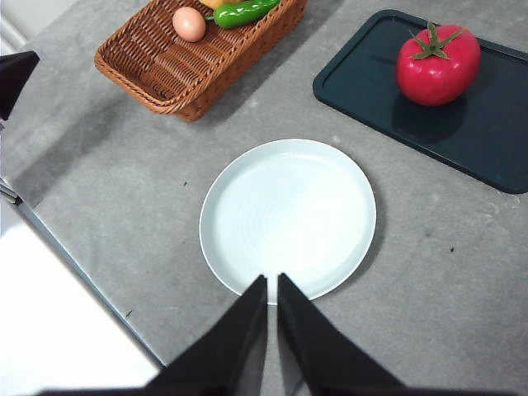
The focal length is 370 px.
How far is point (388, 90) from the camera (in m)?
0.439
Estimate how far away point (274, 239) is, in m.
0.390
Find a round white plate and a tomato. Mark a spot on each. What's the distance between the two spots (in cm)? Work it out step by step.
Round white plate: at (290, 208), depth ~ 40.1 cm
Tomato: at (439, 61), depth ~ 36.3 cm
Difference across the image ~ 20.2 cm
Depth difference = 40.1 - 36.3 = 3.8 cm
Total distance = sqrt(difference across the image**2 + depth difference**2) = sqrt(20.2**2 + 3.8**2) = 20.6 cm
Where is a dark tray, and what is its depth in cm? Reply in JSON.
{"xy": [475, 134], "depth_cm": 38.6}
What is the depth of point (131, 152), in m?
0.502
